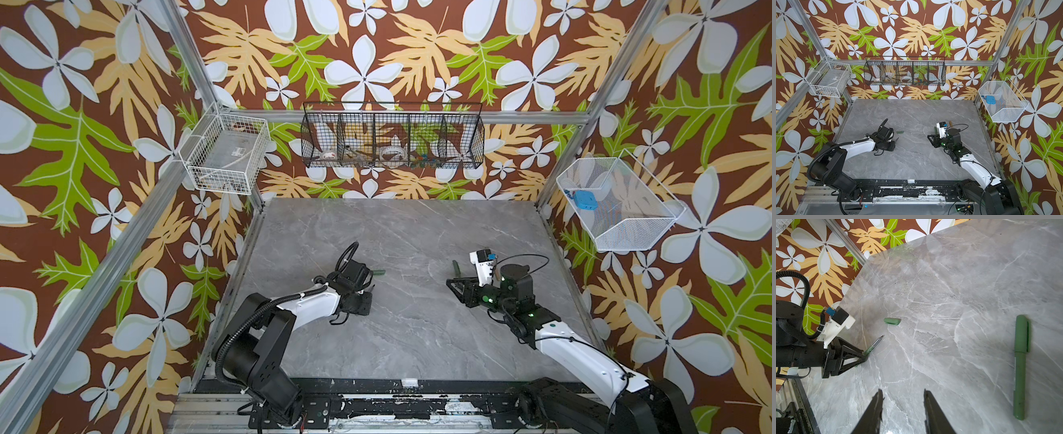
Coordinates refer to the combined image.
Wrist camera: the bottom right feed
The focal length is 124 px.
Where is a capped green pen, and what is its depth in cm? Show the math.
Pixel: (1020, 367)
Edge pixels: (1018, 419), (1024, 315)
Apparent size = √((1024 - 1018)² + (419 - 315)²) = 104 px
Physical size ≈ 13.8 cm
Distance from the camera = focal length · physical size / apparent size = 124 · 13.8 / 104 = 16.5 cm
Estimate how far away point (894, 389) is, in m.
0.27
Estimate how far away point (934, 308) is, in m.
0.31
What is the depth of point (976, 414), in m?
0.18
